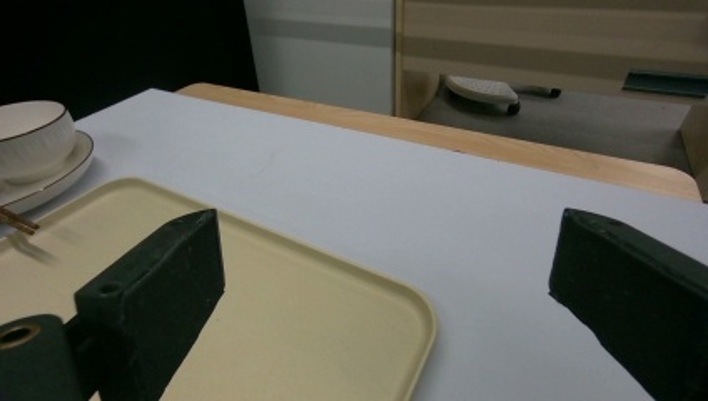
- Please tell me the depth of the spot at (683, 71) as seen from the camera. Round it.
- In camera coordinates, the spot at (683, 71) has a depth of 1.07 metres.
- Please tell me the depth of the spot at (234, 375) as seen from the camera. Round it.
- In camera coordinates, the spot at (234, 375) has a depth of 0.23 metres.
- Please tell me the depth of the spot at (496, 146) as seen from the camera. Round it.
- In camera coordinates, the spot at (496, 146) has a depth of 0.46 metres.
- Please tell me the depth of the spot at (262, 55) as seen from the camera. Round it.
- In camera coordinates, the spot at (262, 55) has a depth of 1.69 metres.
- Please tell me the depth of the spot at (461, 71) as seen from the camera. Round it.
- In camera coordinates, the spot at (461, 71) has a depth of 1.37 metres.
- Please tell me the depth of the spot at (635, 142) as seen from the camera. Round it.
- In camera coordinates, the spot at (635, 142) has a depth of 1.52 metres.
